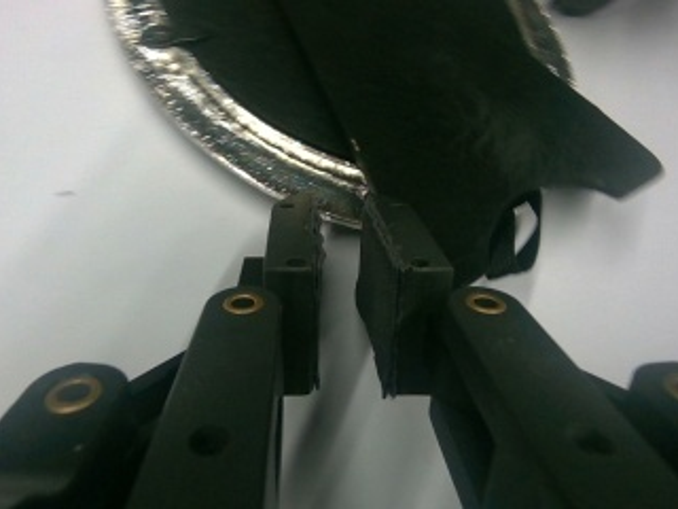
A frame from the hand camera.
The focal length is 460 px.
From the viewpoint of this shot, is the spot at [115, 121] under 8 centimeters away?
no
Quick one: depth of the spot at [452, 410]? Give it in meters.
I'd say 0.066 meters.
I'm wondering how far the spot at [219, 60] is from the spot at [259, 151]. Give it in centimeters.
About 3.3 centimeters apart.
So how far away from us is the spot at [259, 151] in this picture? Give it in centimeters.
It's roughly 10.9 centimeters from the lens.
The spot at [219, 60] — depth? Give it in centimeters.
12.2 centimeters or so.
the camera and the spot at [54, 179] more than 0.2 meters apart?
no
